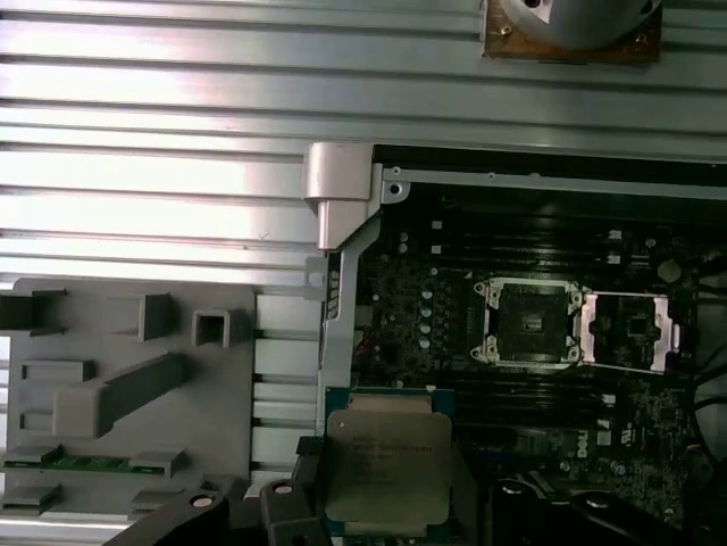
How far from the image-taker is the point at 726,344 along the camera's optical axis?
392 mm

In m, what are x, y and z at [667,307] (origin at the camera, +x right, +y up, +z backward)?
(0.233, -0.023, -0.339)

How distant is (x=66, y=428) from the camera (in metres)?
0.260

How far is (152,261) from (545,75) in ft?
1.299

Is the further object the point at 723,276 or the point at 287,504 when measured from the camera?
the point at 723,276

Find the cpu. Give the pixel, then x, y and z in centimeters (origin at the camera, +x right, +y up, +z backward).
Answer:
(386, 471), at (0.9, -6.5, -15.1)

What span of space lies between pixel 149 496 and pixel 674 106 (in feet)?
1.914

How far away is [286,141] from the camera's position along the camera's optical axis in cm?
40.8

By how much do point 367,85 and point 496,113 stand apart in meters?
0.120

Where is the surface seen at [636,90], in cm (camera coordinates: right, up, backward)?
(25.2, 17.1, -40.8)

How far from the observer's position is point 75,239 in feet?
1.342

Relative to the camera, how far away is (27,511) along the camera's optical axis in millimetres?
376

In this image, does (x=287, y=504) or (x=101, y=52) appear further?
(x=101, y=52)

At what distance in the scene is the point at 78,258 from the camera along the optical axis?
1.342 feet

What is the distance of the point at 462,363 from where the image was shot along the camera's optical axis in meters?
0.384

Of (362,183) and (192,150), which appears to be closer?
(362,183)

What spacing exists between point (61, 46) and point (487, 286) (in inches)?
17.40

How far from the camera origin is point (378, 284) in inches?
15.15
